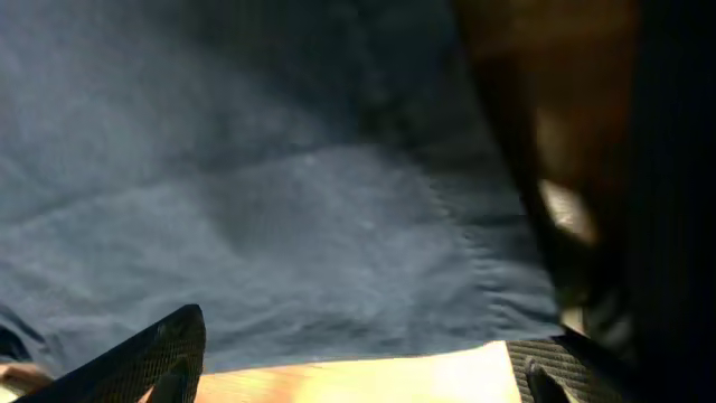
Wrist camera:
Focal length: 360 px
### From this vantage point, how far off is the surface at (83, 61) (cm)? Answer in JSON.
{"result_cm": 8.8}

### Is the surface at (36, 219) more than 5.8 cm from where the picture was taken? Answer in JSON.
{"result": true}

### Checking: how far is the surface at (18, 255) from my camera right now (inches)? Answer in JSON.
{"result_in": 6.2}

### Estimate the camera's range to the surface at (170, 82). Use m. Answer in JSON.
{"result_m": 0.084}

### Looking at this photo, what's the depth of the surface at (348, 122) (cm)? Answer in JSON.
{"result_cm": 7.7}

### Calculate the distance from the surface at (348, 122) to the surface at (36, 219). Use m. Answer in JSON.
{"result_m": 0.141}

